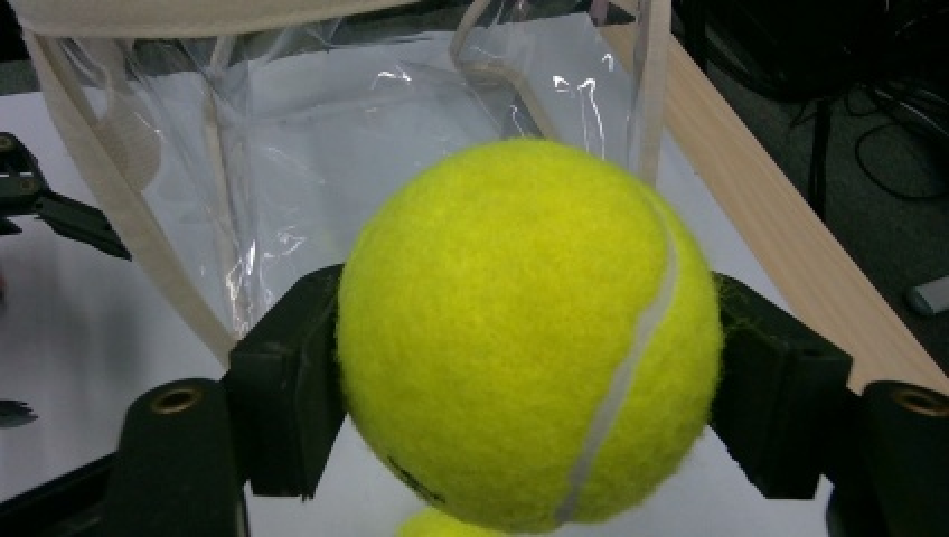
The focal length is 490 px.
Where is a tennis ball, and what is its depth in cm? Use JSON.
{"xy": [529, 330], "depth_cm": 4.9}
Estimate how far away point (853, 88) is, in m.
1.439
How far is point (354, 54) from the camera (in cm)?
39.0
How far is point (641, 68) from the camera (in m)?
0.236
